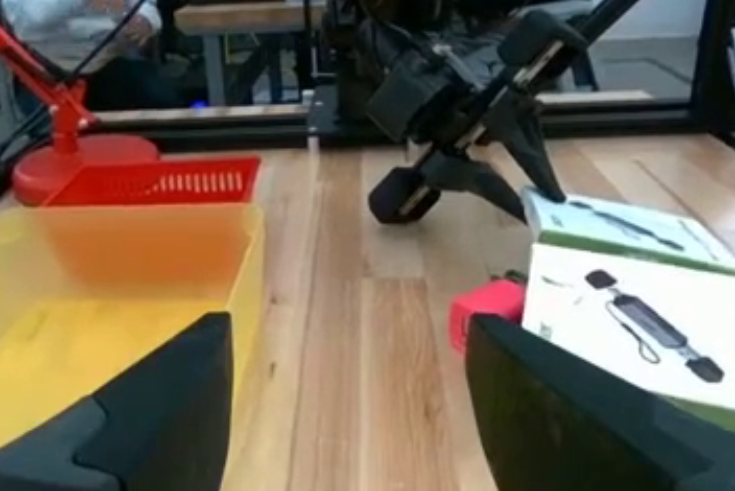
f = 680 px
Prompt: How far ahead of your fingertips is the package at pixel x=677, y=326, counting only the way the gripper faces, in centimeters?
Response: Approx. 19.3 cm.

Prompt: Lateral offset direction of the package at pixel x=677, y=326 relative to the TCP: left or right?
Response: Looks like right.

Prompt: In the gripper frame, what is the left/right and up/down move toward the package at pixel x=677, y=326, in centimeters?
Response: Shift 17.4 cm right and 10.0 cm down.

